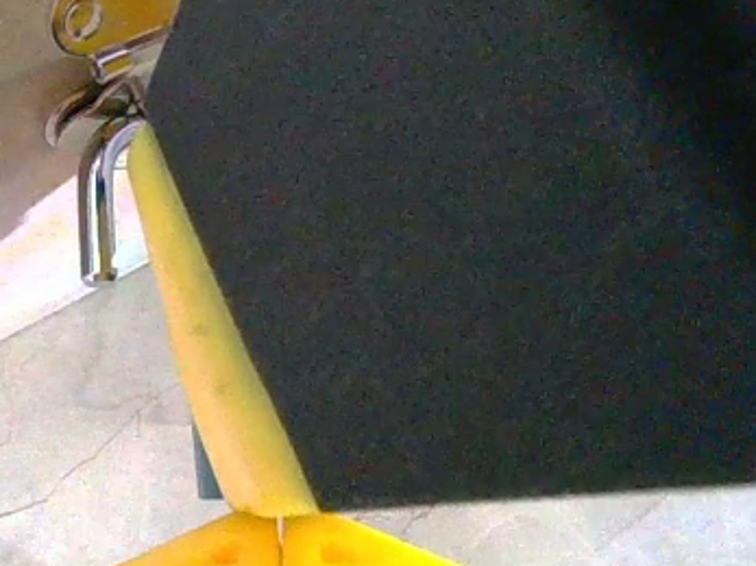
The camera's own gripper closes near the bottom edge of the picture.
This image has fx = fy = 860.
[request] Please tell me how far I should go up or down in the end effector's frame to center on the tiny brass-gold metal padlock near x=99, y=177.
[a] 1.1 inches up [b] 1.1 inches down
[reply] a
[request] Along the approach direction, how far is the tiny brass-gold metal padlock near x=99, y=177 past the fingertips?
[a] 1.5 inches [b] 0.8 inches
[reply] a
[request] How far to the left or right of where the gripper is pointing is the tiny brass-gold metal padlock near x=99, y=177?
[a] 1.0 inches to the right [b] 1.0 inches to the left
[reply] b
